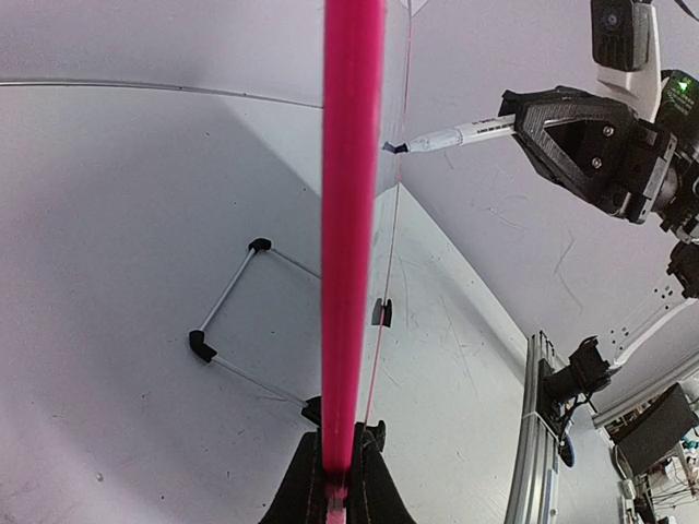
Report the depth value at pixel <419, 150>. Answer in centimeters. Approximately 17.3 cm
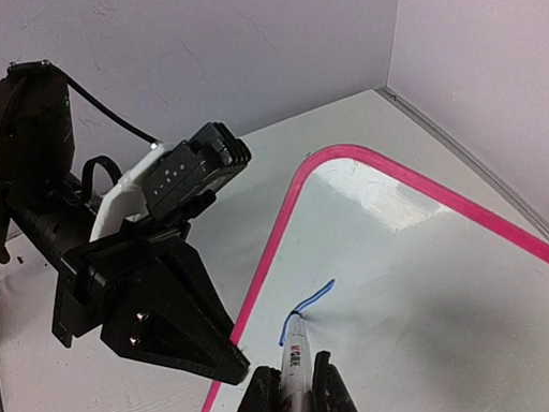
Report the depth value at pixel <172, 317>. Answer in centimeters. Approximately 18.2 cm
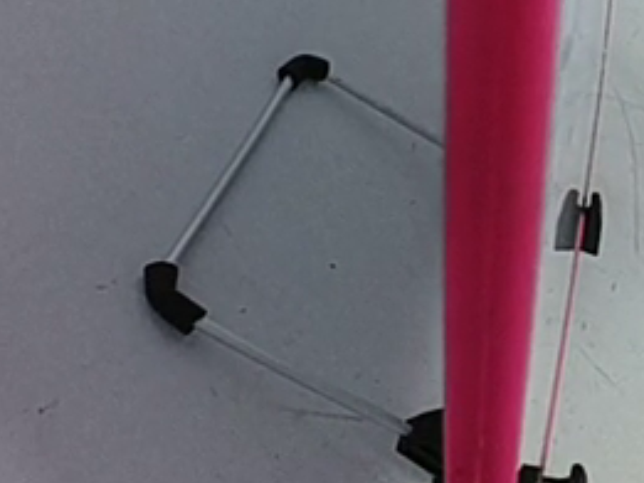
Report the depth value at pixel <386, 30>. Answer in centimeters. Approximately 44.0 cm
